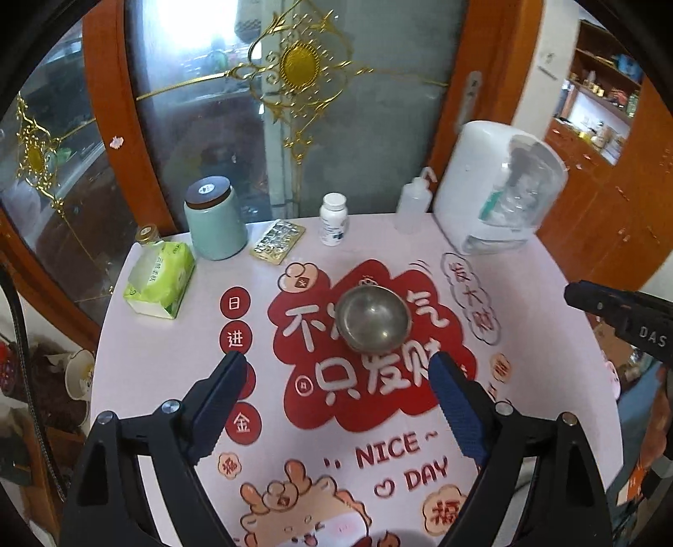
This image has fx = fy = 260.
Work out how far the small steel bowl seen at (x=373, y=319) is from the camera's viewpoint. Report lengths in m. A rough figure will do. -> 0.39
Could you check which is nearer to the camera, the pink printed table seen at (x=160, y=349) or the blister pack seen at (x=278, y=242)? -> pink printed table
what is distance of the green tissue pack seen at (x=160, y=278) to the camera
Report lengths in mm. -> 371
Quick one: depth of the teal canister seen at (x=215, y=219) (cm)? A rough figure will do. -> 40
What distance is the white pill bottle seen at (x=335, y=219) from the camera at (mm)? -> 459
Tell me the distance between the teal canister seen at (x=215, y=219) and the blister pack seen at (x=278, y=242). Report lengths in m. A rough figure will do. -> 0.14
